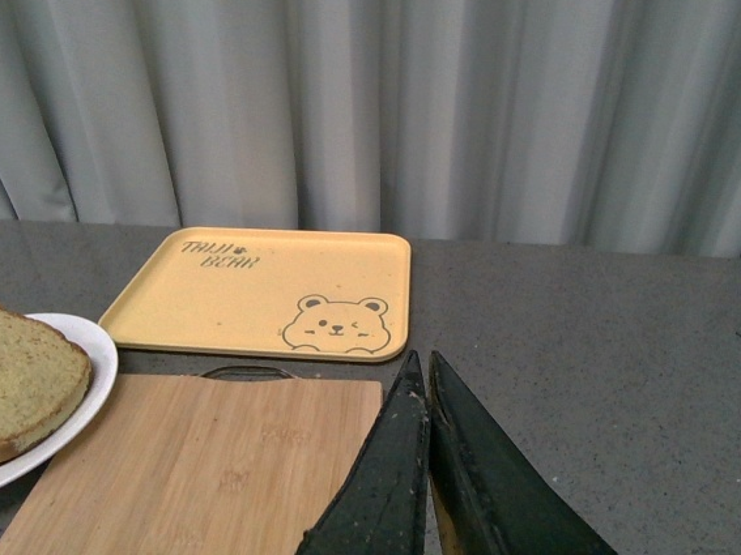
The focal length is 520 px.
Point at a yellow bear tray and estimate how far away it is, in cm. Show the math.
Pixel: (301, 294)
Endpoints: (127, 286), (408, 299)
Apparent size = √((408 − 127)² + (299 − 286)²) = 281 px
Actual size ≈ 31.5 cm
Distance = focal length × actual size / apparent size = 520 × 31.5 / 281 = 58.3 cm
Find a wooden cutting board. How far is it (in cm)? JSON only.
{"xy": [190, 464], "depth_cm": 37.3}
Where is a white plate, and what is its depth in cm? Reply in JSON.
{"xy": [80, 329], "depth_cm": 47.7}
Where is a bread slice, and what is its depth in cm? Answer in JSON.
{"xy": [18, 378], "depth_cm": 38.9}
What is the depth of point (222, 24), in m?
0.554
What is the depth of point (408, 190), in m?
0.685
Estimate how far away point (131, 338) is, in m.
0.514
